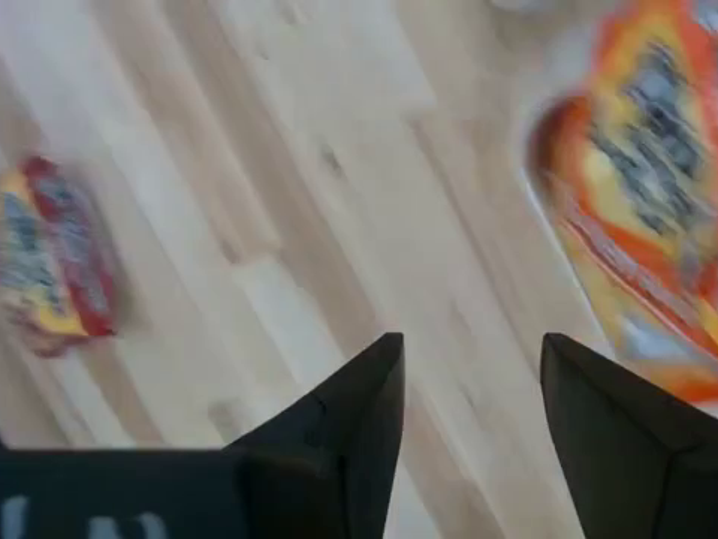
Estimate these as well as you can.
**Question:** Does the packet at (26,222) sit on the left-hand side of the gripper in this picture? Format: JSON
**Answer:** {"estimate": true}

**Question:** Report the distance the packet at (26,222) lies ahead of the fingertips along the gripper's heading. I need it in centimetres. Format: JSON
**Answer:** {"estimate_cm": 20.6}

